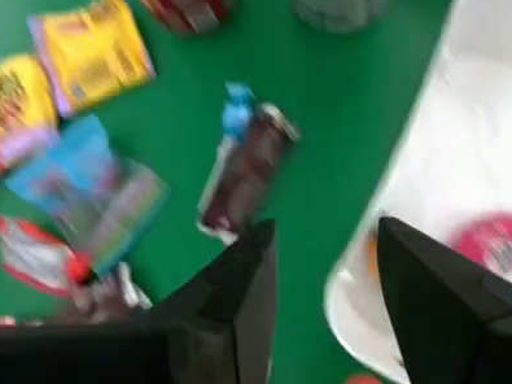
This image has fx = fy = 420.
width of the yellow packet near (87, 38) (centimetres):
7.0
